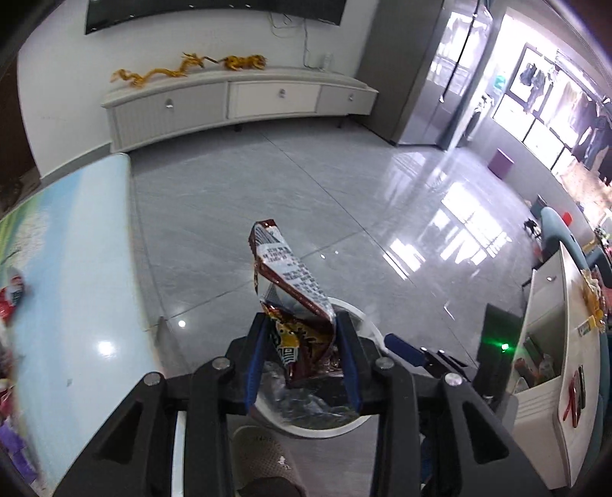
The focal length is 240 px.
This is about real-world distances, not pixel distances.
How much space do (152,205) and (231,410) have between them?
100.3 centimetres

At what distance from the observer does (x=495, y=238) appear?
128.3cm

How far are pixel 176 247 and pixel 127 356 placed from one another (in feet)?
2.251

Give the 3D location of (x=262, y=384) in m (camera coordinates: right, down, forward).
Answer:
(-0.060, 0.191, 0.315)

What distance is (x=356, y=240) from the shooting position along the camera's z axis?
3.044 ft

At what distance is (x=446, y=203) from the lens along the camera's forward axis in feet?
4.370

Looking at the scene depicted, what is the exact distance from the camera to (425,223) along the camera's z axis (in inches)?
44.22

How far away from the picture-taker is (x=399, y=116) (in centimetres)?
147.0

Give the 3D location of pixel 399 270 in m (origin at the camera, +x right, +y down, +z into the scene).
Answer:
(0.385, 0.051, 0.882)

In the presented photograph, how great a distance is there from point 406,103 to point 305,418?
1936 millimetres

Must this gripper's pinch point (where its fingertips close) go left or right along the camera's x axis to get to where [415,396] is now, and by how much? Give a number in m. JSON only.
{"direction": "right", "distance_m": 0.035}

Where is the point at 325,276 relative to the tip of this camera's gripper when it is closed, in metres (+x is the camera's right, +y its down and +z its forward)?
(0.076, 0.029, 0.659)

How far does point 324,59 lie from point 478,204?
5.533ft

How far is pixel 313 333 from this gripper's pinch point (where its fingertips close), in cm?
2.3

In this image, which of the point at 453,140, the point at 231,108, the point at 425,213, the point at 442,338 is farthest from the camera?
the point at 453,140

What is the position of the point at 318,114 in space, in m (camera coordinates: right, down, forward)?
(0.104, -0.986, 1.402)

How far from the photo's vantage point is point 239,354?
0.083 metres

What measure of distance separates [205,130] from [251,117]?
331 mm

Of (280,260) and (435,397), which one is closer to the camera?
(435,397)

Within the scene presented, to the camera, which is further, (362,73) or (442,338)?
(362,73)

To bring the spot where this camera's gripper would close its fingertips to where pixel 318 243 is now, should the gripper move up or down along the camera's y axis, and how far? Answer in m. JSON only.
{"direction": "up", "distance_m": 0.088}

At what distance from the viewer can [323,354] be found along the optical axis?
10.9 cm

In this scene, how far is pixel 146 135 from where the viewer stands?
854 mm

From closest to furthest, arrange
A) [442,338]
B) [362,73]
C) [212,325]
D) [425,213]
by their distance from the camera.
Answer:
[212,325] < [442,338] < [425,213] < [362,73]

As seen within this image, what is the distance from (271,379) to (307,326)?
267 millimetres

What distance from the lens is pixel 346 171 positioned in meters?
1.239

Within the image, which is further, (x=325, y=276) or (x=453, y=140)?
(x=453, y=140)
